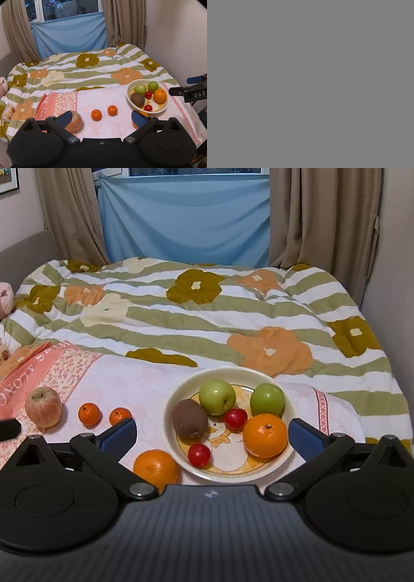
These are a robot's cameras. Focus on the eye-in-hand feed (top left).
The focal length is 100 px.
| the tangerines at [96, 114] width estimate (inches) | 1.5 |
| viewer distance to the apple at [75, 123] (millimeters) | 276 |
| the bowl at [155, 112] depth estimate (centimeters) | 30.1 |
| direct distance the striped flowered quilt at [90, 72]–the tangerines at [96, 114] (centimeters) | 59.4 |
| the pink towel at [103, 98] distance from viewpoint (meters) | 0.413 |
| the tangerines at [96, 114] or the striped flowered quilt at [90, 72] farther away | striped flowered quilt |
